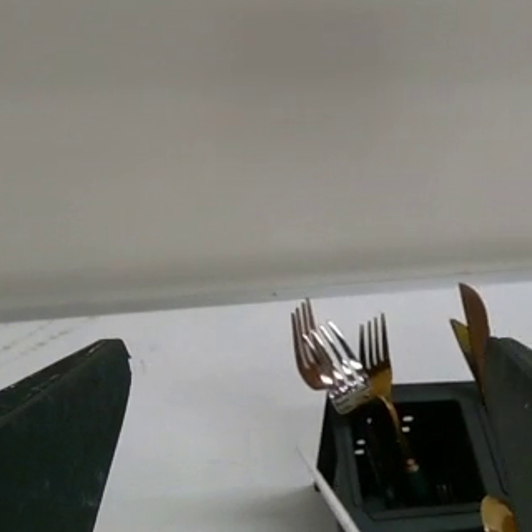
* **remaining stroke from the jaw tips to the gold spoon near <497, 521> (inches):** 1.3
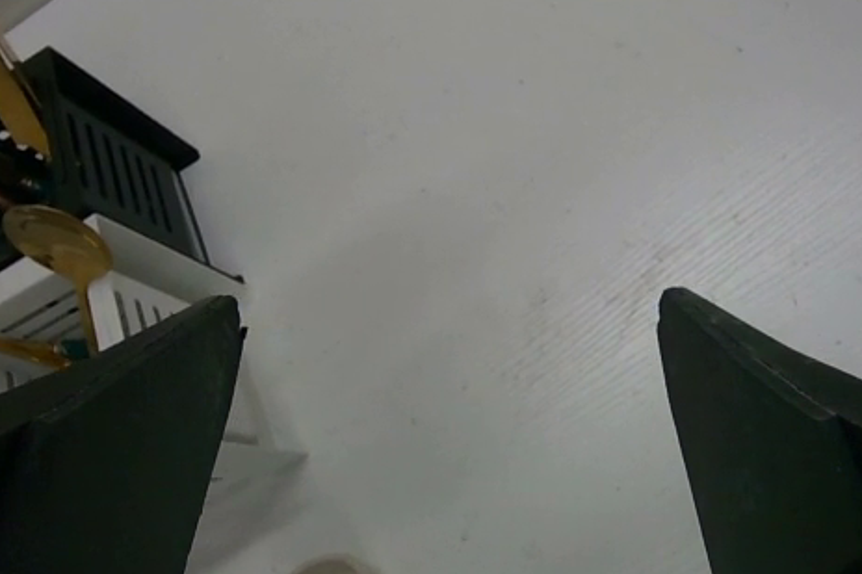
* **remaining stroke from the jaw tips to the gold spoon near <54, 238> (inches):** 3.7
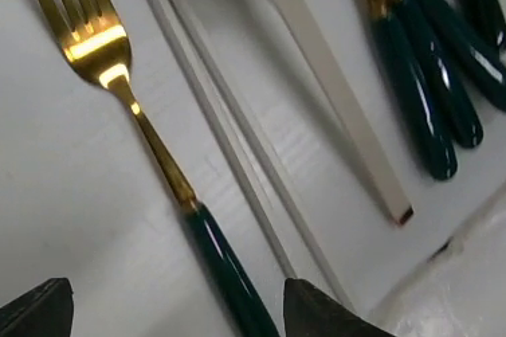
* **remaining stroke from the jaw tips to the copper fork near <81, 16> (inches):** 3.7
